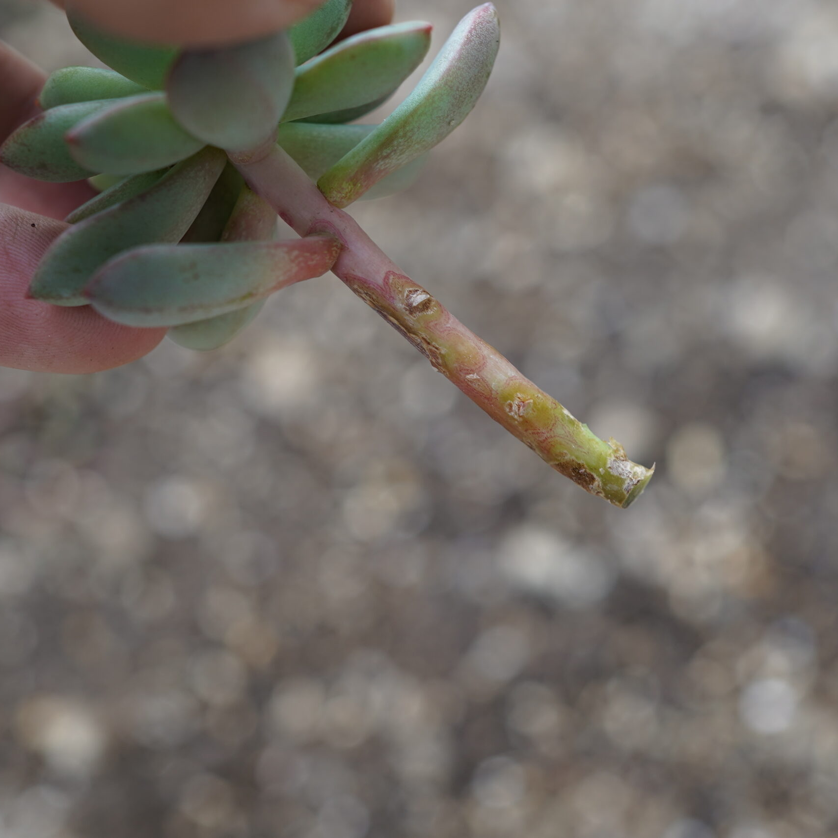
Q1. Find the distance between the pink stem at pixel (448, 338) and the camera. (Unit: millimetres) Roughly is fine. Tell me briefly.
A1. Roughly 125 millimeters from the viewpoint.

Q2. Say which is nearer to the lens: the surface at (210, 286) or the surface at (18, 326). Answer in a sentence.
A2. The surface at (210, 286) is nearer.

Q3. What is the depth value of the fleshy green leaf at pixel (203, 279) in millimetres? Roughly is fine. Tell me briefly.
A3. Depth: 114 millimeters.

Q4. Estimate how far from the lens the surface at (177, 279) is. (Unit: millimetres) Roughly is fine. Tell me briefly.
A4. 113 millimeters, roughly.

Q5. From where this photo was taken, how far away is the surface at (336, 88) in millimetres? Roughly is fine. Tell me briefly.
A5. Approximately 123 millimeters.

